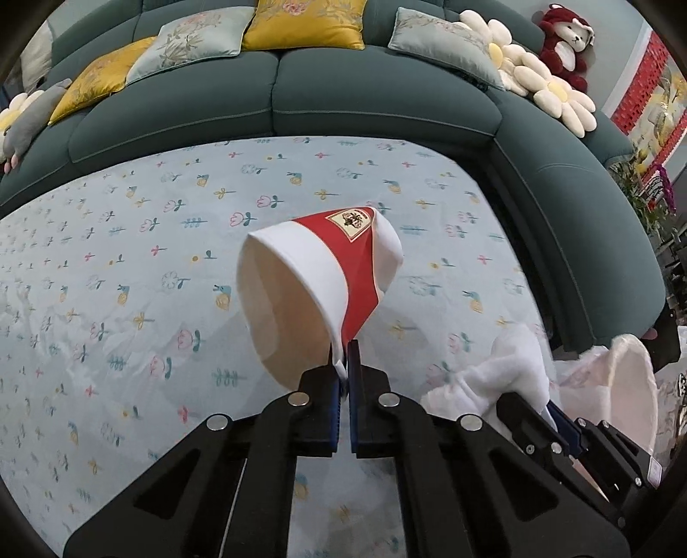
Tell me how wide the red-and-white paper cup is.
About 2.3 in, judging by the image.
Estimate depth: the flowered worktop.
Looks like 6.8 in.
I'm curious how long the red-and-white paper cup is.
It's about 3.3 in long.
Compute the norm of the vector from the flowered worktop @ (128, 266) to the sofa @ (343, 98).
~23.8 in
